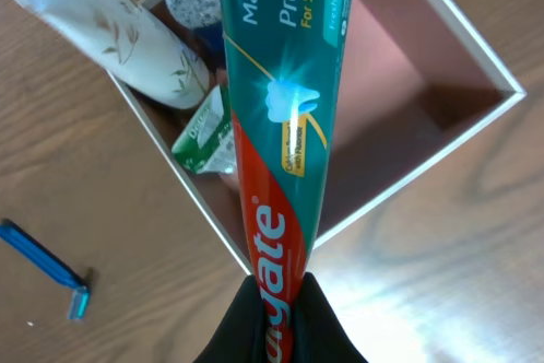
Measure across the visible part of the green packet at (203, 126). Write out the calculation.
True span: about 4.5 cm
Edges: (203, 101), (203, 172)
Apparent span = 172 - 101 = 71 px
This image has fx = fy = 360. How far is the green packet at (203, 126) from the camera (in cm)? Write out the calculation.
Depth = focal length * true span / apparent span = 360 * 4.5 / 71 = 22.8 cm
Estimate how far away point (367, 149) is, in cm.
29.4
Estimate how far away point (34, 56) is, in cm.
33.0
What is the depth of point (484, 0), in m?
0.292
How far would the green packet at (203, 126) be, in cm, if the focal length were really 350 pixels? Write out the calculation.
Depth = focal length * true span / apparent span = 350 * 4.5 / 71 = 22.2 cm
